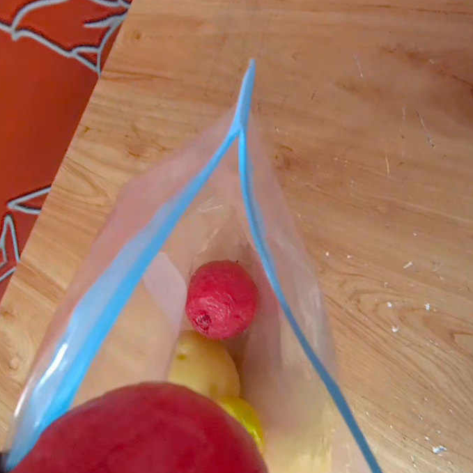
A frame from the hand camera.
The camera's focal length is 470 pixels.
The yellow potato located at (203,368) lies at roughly 36.8 cm from the camera.
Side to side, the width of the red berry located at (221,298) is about 5.7 cm.
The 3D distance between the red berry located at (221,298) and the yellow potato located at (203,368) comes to 5.3 cm.
